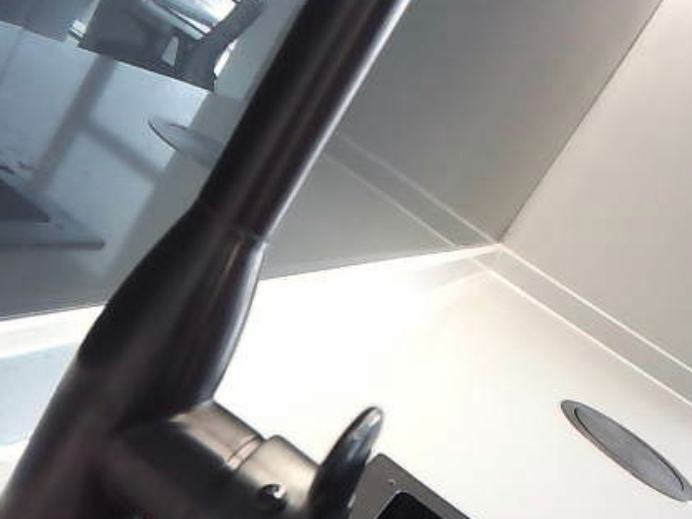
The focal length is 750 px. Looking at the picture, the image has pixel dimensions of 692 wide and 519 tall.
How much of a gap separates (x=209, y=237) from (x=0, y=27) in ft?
0.279

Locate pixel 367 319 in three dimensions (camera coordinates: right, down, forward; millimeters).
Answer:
(21, 58, 721)

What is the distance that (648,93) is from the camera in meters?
1.269

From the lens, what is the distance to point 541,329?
118.4 centimetres

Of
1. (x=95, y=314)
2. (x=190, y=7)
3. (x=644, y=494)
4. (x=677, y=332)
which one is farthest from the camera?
(x=677, y=332)

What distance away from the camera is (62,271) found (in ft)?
0.996

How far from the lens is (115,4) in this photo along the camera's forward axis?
0.829 feet

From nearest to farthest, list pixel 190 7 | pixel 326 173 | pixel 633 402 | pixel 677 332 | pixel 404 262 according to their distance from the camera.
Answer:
pixel 190 7, pixel 326 173, pixel 404 262, pixel 633 402, pixel 677 332

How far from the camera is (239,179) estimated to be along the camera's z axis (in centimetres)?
20.2

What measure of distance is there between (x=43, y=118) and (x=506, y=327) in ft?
2.876

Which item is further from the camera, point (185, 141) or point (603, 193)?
point (603, 193)

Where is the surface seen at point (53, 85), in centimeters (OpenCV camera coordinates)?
(-9.3, -5.5, 25.0)

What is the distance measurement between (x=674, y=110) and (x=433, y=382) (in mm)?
840

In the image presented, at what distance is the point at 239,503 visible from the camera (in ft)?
0.657

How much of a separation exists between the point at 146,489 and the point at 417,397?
0.414 m

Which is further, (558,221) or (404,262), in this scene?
(558,221)

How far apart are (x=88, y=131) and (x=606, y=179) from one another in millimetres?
1159

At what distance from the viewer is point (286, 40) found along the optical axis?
0.200 meters

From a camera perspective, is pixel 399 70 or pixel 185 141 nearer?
pixel 185 141

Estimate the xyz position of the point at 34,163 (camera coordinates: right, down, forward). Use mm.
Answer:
(-104, -32, 260)

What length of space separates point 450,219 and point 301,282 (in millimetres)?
412

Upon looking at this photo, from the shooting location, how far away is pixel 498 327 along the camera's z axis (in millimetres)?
1019

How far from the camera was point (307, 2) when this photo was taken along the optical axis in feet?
0.649
